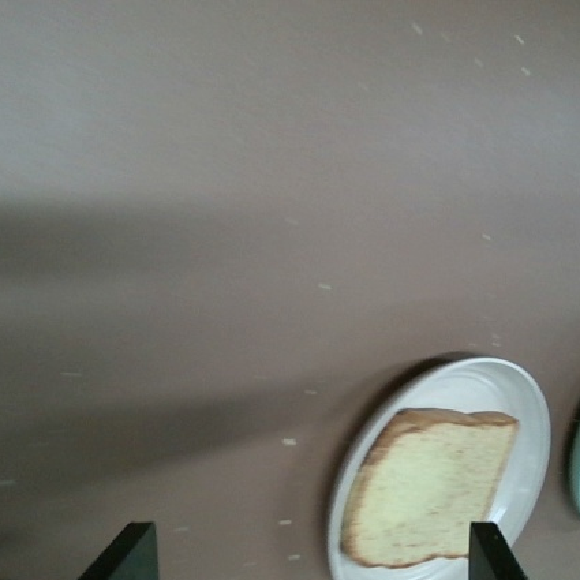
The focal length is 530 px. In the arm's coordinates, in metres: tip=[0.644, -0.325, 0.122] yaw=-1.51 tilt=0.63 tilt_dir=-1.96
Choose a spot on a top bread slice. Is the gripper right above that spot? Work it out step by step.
Top bread slice: at (430, 474)
Where the gripper would land: (184, 384)
Gap right in the picture ~ 0.151 m
Gap up in the picture ~ -0.100 m
Picture right, in the arm's axes = (cos(yaw), sin(yaw)) = (cos(-1.51), sin(-1.51)) = (0.061, -0.998)
Picture up, in the arm's axes = (-sin(yaw), cos(yaw)) = (0.998, 0.061)
Move = gap right * picture right + gap up * picture up = 0.151 * (0.061, -0.998) + (-0.100) * (0.998, 0.061) = (-0.091, -0.157) m
Goal = tip + move = (0.644, -0.325) + (-0.091, -0.157) = (0.553, -0.482) m
Length of the move = sqrt((-0.091)**2 + (-0.157)**2) = 0.181 m
Lined up (within 0.02 m)? 0.181 >= 0.02, so no
